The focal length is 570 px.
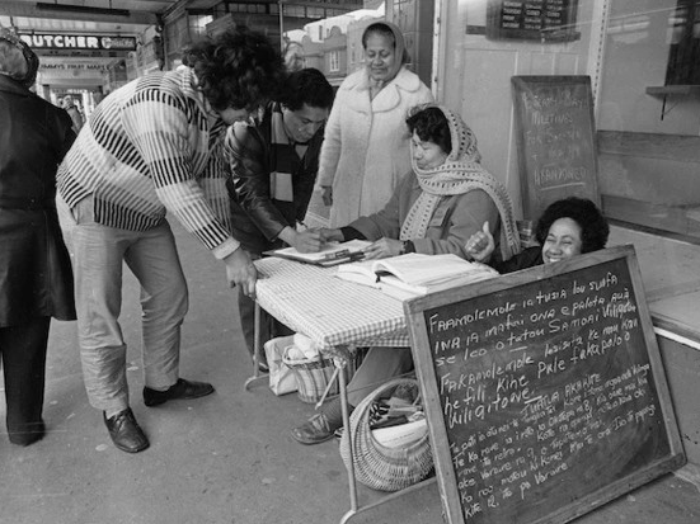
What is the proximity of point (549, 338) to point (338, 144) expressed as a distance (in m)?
1.83

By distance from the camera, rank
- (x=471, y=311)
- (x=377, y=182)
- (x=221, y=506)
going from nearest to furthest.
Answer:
(x=471, y=311) → (x=221, y=506) → (x=377, y=182)

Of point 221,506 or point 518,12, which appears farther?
point 518,12

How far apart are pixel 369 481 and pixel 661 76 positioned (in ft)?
10.6

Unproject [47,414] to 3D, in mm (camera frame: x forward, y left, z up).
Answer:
(2489, 1309, -661)

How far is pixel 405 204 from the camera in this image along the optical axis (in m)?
2.44

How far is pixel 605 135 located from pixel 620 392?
7.67ft

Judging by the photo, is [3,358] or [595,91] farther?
[595,91]

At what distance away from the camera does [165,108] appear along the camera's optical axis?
70.6 inches

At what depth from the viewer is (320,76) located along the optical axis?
236cm

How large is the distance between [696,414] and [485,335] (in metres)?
0.98

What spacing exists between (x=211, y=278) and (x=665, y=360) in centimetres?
324

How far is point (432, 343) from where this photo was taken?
4.76 feet

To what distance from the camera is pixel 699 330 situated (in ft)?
6.42

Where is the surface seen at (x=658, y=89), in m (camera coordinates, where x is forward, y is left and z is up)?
(3.63, -1.95, 1.09)

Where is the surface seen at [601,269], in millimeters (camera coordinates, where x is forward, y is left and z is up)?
(1765, -774, -24)

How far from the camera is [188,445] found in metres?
2.23

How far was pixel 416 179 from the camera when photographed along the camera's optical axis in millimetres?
2406

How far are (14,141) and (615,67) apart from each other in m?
3.29

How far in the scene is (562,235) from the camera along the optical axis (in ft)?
6.59

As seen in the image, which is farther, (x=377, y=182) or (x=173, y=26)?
(x=173, y=26)

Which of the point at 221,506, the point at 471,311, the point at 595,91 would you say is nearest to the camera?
the point at 471,311

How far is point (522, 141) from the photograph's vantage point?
3.01 m
